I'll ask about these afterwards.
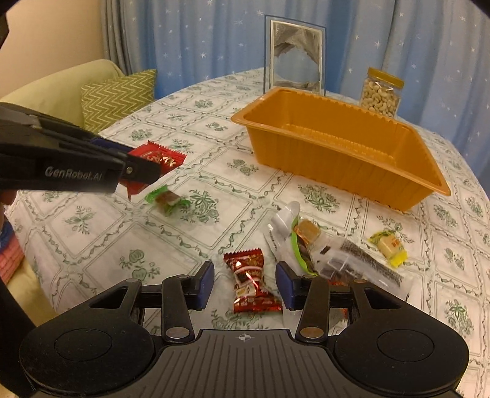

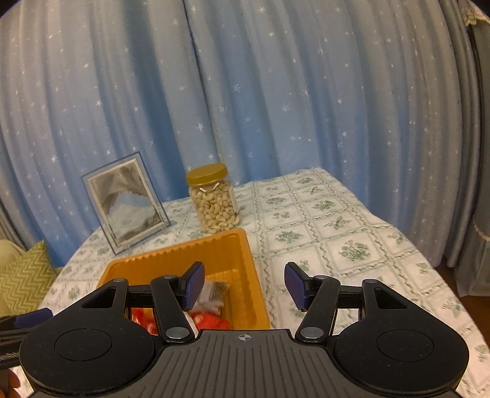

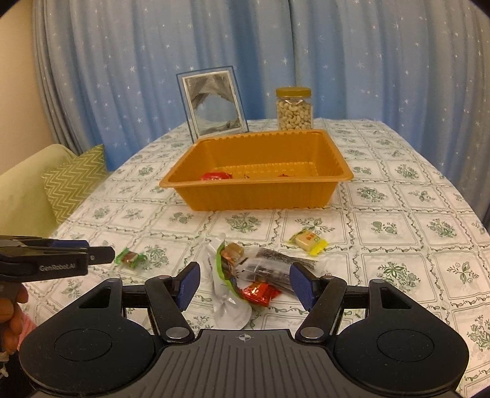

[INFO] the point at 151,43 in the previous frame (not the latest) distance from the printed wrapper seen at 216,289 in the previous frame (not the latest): 777 mm
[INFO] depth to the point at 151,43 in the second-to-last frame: 574 mm
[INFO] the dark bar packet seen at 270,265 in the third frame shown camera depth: 222 mm
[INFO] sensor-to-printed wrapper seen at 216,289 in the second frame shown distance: 314 mm
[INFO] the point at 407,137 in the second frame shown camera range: 735 mm
